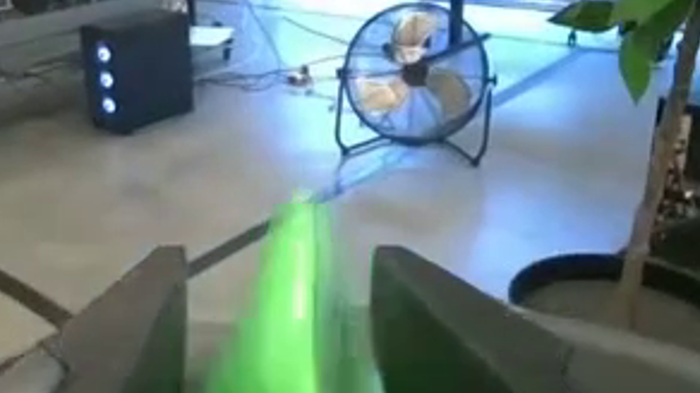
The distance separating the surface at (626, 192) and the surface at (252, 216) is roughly 4.2 feet.
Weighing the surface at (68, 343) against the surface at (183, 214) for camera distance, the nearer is the surface at (68, 343).
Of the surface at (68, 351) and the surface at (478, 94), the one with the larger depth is the surface at (478, 94).
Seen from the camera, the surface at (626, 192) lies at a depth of 9.3 feet.
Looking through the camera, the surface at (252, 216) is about 8.6 feet away.
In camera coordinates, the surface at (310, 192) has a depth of 9.2 feet.
